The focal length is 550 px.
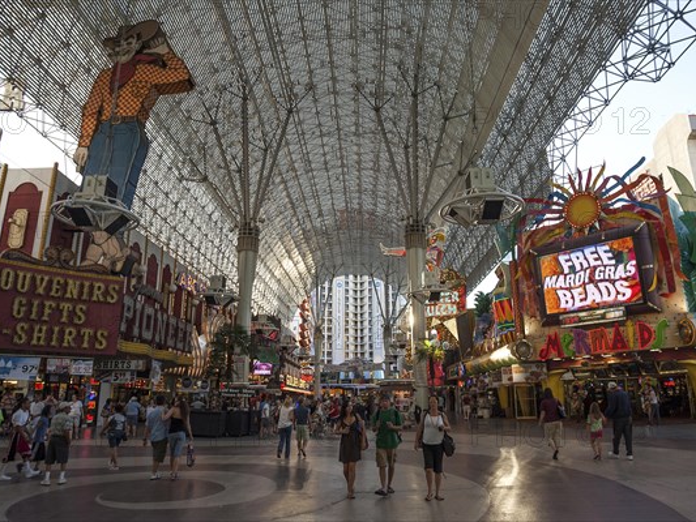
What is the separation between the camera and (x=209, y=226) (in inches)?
2160

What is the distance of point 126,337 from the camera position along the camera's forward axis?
28.0 m

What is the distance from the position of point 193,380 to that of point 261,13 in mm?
25216

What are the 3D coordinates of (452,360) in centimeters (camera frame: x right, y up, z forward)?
(965, -924, 5115)

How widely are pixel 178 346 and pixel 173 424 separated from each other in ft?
90.7

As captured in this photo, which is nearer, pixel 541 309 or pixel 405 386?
pixel 541 309

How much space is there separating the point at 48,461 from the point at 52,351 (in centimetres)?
1611

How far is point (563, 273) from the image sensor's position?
2587cm

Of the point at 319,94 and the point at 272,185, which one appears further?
the point at 272,185

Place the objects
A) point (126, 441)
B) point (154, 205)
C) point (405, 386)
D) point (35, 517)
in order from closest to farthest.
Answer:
point (35, 517) < point (126, 441) < point (405, 386) < point (154, 205)

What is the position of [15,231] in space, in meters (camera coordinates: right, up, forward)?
(-15.06, 1.33, 24.66)

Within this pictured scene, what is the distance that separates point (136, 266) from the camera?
29.8 metres

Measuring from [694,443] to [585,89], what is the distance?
19.2 meters

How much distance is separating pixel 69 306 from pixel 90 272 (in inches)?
72.7

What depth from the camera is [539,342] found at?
89.4 feet

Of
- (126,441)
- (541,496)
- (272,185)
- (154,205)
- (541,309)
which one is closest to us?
(541,496)

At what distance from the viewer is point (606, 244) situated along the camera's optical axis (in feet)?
80.5

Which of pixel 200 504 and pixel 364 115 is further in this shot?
pixel 364 115

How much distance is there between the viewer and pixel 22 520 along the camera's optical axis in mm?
6625

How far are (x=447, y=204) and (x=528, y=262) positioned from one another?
16297mm

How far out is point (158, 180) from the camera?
42958 millimetres

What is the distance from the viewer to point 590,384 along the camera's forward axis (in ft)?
94.7

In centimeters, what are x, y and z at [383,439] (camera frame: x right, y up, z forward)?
(54, -274, 849)
